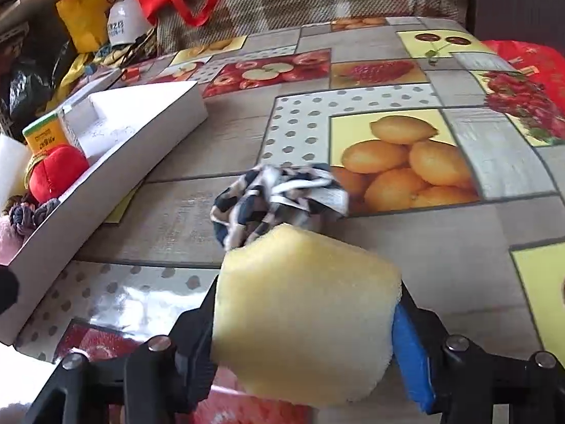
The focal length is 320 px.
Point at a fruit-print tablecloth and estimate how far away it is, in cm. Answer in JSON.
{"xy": [517, 180], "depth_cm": 18.0}
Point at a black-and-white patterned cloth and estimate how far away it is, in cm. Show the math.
Position in the image: (278, 196)
Edge pixels: (211, 216), (341, 185)
Size in the image = √((341 − 211)² + (216 − 185)²) = 134 px
Physical size ≈ 7.1 cm
Depth = focal length × physical size / size in the image = 320 × 7.1 / 134 = 17.0 cm
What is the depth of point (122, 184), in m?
0.230
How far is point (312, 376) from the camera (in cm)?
8.9
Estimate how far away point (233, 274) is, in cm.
9.5
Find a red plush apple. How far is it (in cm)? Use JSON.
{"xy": [55, 171], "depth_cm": 22.0}
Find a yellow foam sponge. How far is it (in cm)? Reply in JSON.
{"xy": [306, 314], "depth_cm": 9.0}
